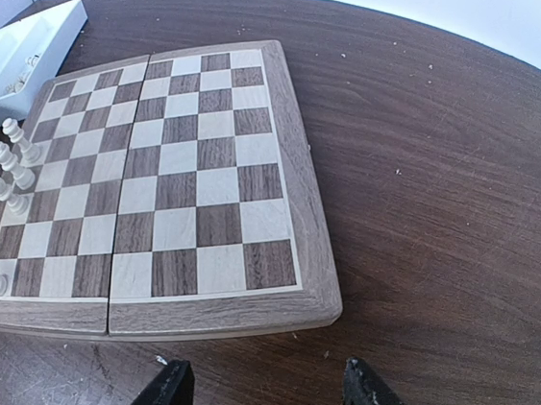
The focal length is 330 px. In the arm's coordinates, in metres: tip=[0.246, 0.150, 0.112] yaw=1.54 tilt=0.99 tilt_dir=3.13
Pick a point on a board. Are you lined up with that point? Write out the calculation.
Board: at (173, 224)
Going straight down, the gripper lands at: (272, 382)
Gap right in the picture ≈ -0.063 m
Gap up in the picture ≈ 0.100 m
Picture right, in the arm's axes = (cos(yaw), sin(yaw)) = (cos(1.54), sin(1.54)) = (0.031, 1.000)
Picture up, in the arm's axes = (-sin(yaw), cos(yaw)) = (-1.000, 0.031)
Move = gap right × picture right + gap up × picture up = -0.063 × (0.031, 1.000) + 0.100 × (-1.000, 0.031) = (-0.102, -0.060) m
Target = tip + move = (0.246, 0.150) + (-0.102, -0.060) = (0.144, 0.090) m
Distance to move = √((-0.102)² + (-0.060)²) = 0.118 m
Lined up (within 0.02 m)? 0.118 ≥ 0.02, so no
